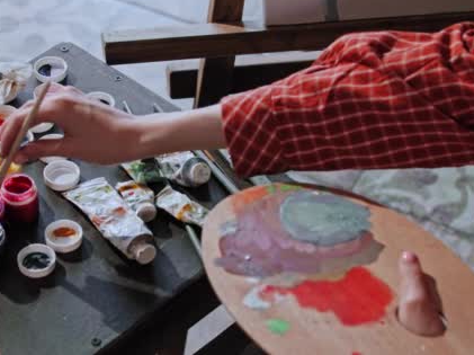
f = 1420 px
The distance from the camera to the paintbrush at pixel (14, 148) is 1.30 metres.
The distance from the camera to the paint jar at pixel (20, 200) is 1.43 metres.
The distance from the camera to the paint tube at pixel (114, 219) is 1.43 metres.
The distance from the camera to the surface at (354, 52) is 1.29 metres.
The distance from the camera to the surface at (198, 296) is 1.45 metres.
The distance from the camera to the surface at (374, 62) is 1.28 metres.
